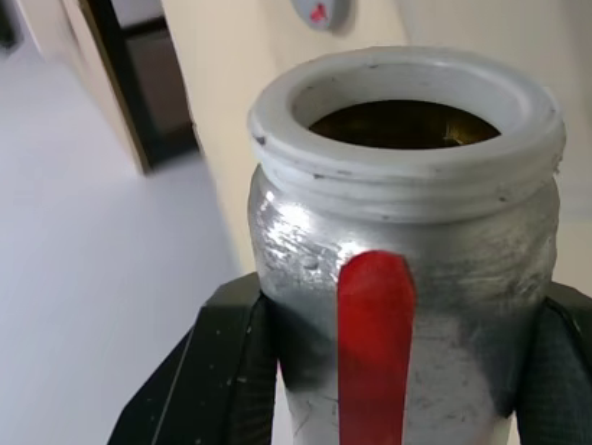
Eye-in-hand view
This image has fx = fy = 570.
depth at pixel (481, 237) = 6.3 cm
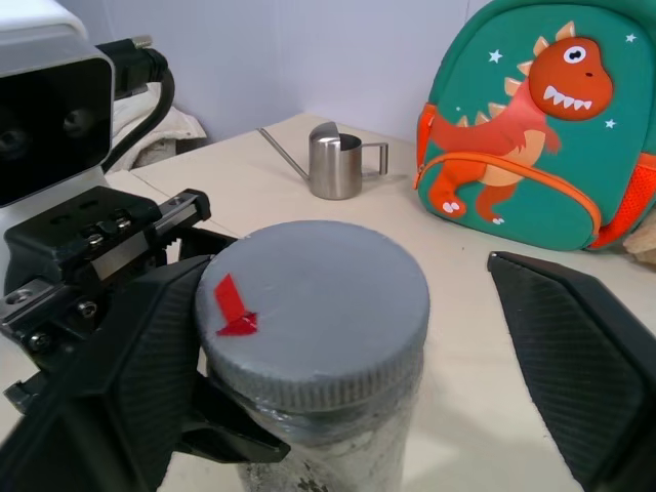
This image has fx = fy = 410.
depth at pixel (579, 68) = 38.6 cm
